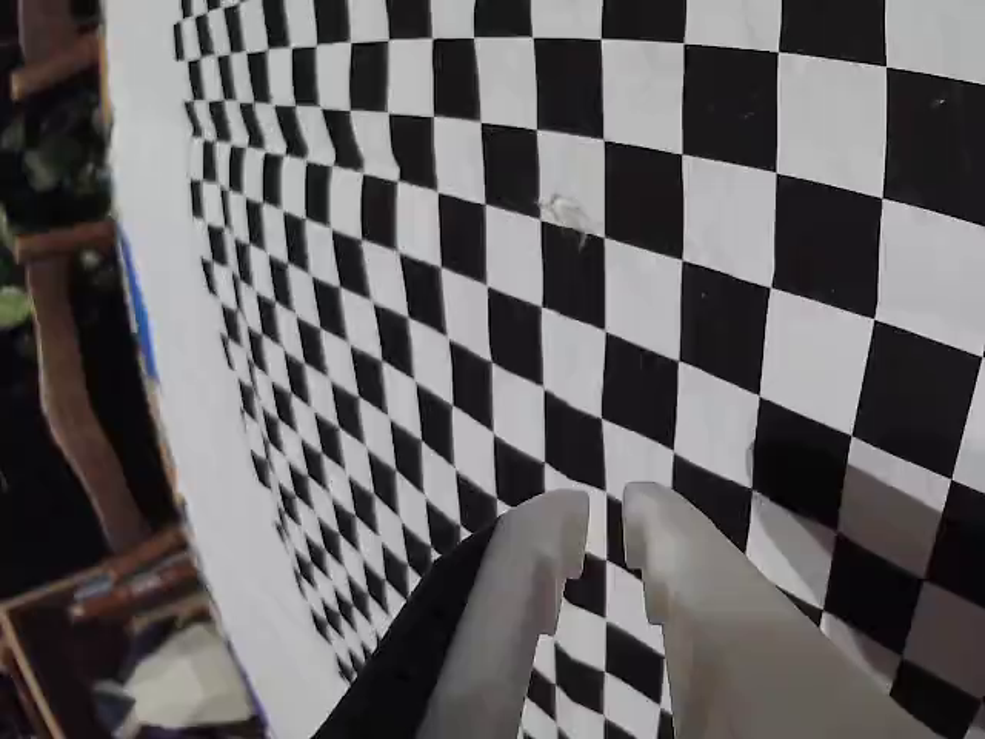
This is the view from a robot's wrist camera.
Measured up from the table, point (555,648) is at zero centimetres.
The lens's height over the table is eleven centimetres.
